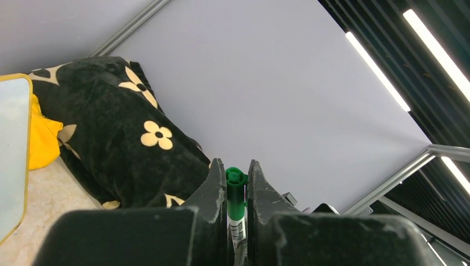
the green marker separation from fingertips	13 millimetres
